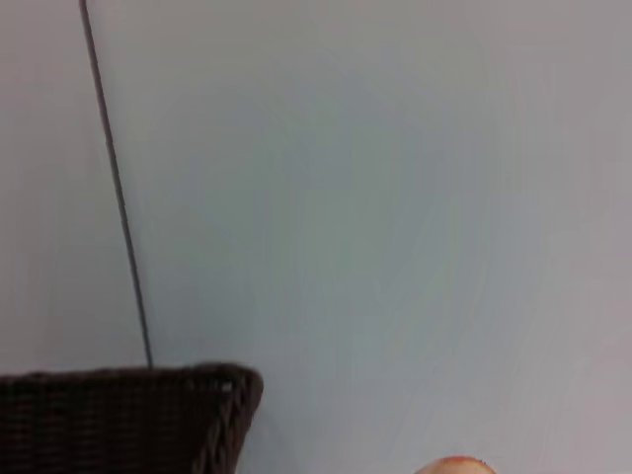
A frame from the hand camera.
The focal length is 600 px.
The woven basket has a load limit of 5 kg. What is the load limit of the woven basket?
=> The load limit of the woven basket is 5 kg.
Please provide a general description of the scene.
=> A plain, pale surface with a thin dark line on its left side fills most of the view. A dark woven basket is partly visible at the lower left, and the edge of a rounded, orange-tan object appears at the bottom toward the right.
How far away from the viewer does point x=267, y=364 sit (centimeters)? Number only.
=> 37.2
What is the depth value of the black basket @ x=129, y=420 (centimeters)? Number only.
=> 35.6
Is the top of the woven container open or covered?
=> The top of the woven container is open.
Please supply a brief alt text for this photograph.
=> Dark woven basket on a pale surface
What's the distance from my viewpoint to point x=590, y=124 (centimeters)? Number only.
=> 32.2
